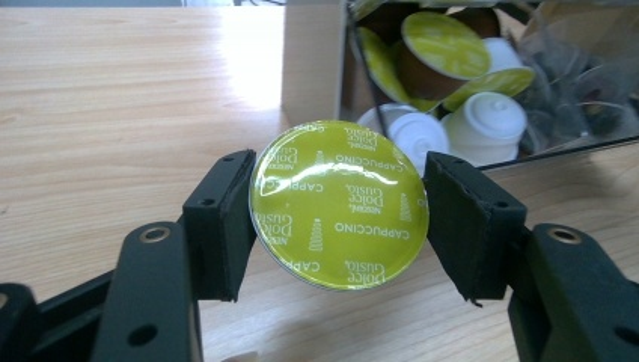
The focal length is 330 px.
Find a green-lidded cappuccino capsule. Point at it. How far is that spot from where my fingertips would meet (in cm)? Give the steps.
Where the fingertips would meet: pixel (334, 167), depth ≈ 10.8 cm
Green-lidded cappuccino capsule: pixel (338, 196), depth ≈ 8.7 cm
Forward = object depth - fingertip depth = 8.7 - 10.8 = -2.1 cm
Right of the fingertips ≈ 0.0 cm
Down from the fingertips ≈ 0.9 cm
Distance = √(forward² + right² + down²) = √((-2.1)² + 0.0² + 0.9²) = 2.3 cm
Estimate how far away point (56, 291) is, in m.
0.17
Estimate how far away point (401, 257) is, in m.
0.09
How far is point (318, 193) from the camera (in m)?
0.09
